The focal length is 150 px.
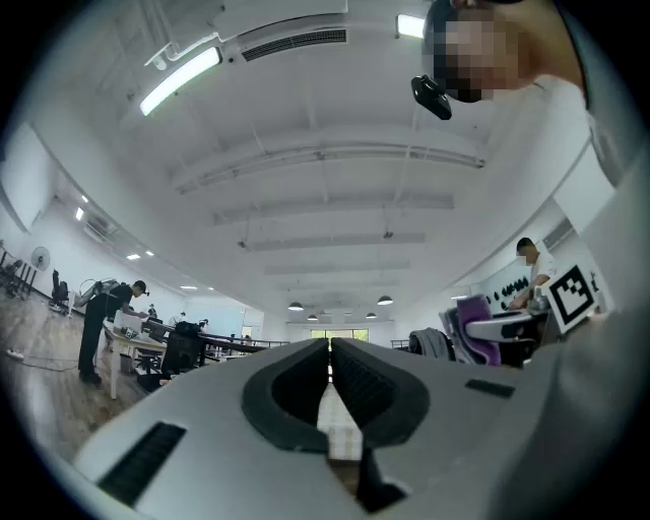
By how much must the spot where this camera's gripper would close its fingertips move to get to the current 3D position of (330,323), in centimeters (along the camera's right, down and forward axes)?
(20.5, 291.7, 658.9)

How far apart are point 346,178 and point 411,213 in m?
1.767

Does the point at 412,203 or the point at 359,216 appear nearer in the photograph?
the point at 412,203

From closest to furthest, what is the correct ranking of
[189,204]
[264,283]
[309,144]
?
[309,144] < [189,204] < [264,283]

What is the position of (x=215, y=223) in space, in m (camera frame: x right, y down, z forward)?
(-2.721, -0.866, 3.263)

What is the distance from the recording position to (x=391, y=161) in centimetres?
212.6

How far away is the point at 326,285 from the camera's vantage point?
6188 mm

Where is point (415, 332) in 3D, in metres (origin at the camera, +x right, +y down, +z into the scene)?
(0.715, 0.588, 1.047)

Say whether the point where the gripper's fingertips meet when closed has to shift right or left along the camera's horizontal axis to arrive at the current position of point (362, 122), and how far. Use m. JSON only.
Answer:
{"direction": "right", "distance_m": 0.464}

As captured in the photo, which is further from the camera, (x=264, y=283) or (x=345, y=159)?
(x=264, y=283)

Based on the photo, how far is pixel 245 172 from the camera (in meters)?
2.112

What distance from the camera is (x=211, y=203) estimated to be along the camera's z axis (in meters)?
2.834

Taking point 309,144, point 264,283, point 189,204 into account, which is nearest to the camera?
point 309,144

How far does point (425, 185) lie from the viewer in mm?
2442

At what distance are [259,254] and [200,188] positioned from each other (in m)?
2.734

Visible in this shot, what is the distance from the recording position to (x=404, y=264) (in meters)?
5.044

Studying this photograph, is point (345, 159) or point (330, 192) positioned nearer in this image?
point (345, 159)

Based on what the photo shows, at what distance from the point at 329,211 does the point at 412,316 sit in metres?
5.090

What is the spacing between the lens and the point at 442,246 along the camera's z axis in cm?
362.5

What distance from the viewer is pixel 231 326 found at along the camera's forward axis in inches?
203.78

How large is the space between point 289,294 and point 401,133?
260.38 inches

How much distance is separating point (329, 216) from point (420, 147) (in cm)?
221.9

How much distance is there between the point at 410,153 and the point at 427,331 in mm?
2320

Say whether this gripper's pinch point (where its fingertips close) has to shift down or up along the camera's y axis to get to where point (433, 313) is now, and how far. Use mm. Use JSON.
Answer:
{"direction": "down", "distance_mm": 1690}

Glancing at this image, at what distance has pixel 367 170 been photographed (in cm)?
231.5

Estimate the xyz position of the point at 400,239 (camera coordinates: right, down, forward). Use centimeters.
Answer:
(205.2, -54.3, 394.3)

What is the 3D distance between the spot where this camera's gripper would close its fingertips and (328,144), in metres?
2.323
